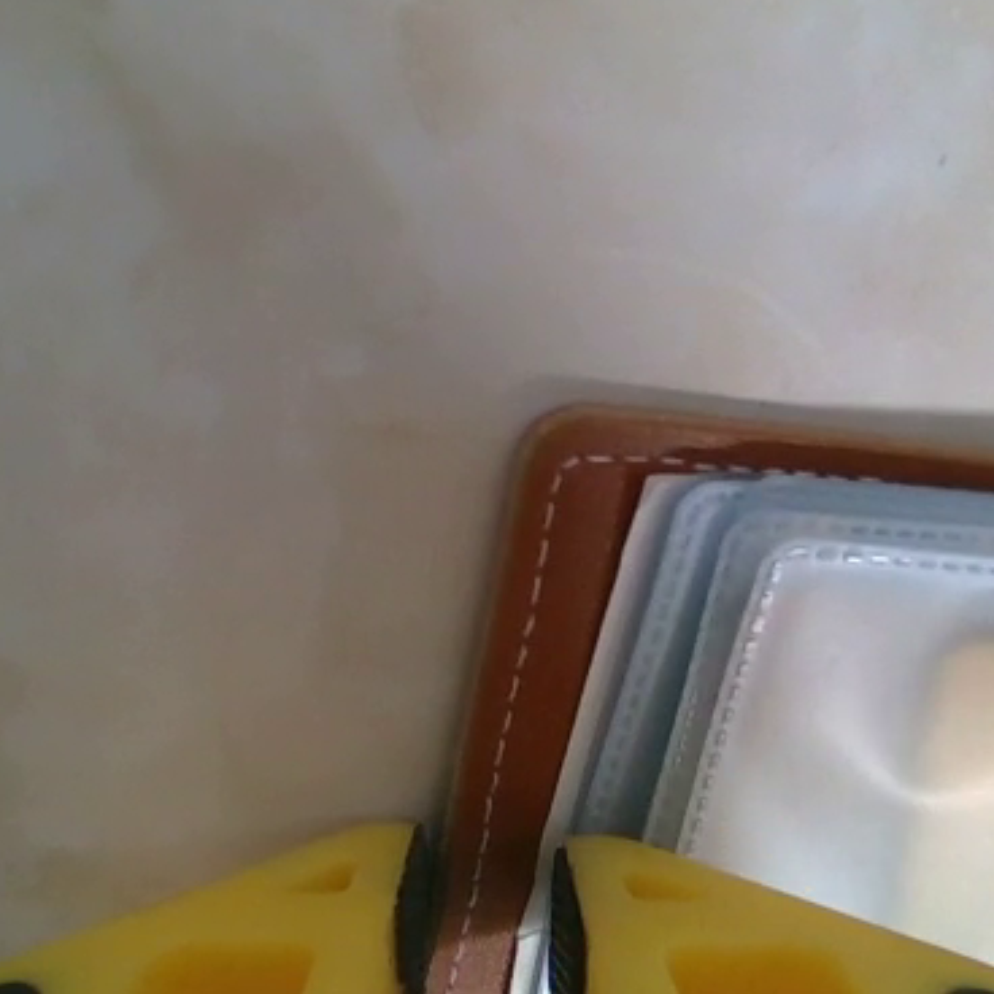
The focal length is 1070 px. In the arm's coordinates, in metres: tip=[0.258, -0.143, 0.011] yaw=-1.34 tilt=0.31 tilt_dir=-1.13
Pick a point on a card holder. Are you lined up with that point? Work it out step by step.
Card holder: at (509, 698)
Going straight down, the gripper lands at: (493, 877)
Gap right in the image ~ 0.001 m
Gap up in the image ~ 0.019 m
Image right, in the arm's axes = (cos(yaw), sin(yaw)) = (cos(-1.34), sin(-1.34)) = (0.229, -0.973)
Image up, in the arm's axes = (-sin(yaw), cos(yaw)) = (0.973, 0.229)
Move = gap right * image right + gap up * image up = 0.001 * (0.229, -0.973) + 0.019 * (0.973, 0.229) = (0.019, 0.003) m
Target = tip + move = (0.258, -0.143) + (0.019, 0.003) = (0.277, -0.140) m
Distance to move = sqrt(0.019**2 + 0.003**2) = 0.019 m
Lined up (within 0.02 m)? 0.019 < 0.02, so yes
